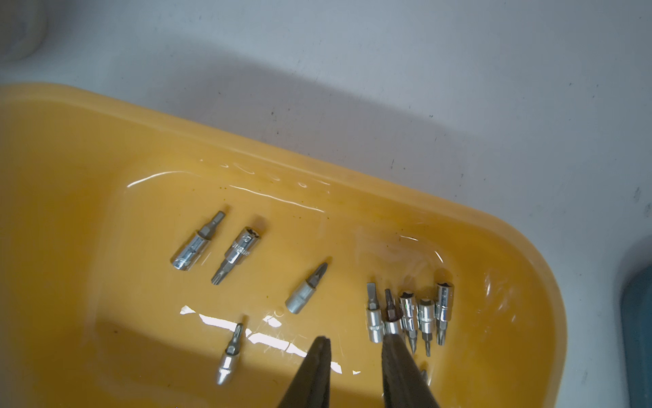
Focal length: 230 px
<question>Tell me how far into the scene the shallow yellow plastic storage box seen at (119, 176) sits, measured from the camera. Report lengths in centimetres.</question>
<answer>13.4</answer>
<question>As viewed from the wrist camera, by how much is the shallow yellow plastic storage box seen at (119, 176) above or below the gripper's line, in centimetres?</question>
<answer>4.5 up</answer>
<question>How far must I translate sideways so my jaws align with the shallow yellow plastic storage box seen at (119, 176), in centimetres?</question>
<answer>13.2 left</answer>
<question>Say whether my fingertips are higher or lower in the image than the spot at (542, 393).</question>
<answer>higher</answer>
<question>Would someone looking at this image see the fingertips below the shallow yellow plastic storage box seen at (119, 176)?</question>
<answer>yes</answer>
